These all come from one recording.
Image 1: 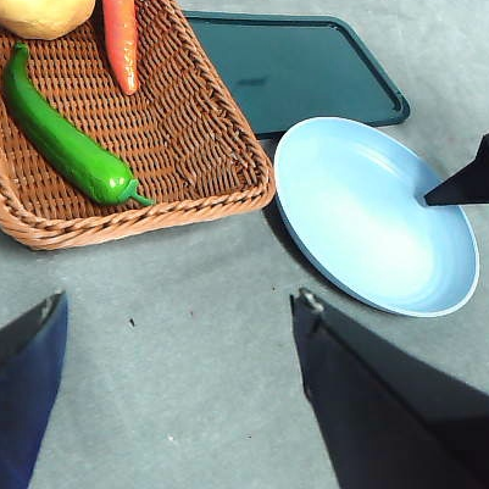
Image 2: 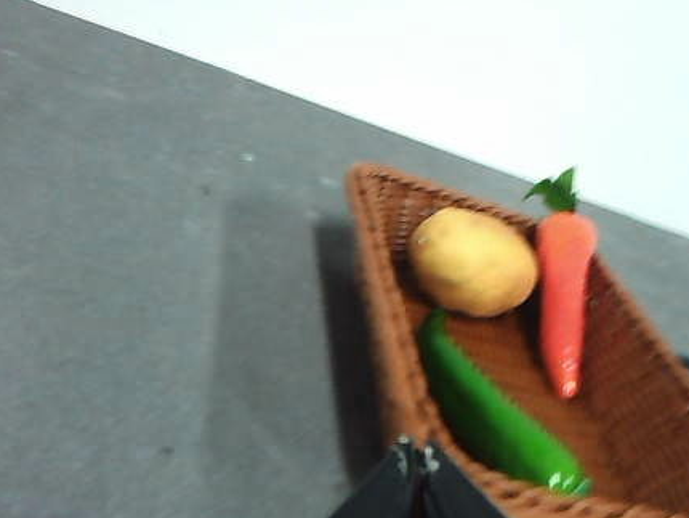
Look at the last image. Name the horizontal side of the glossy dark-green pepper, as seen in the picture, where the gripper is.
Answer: left
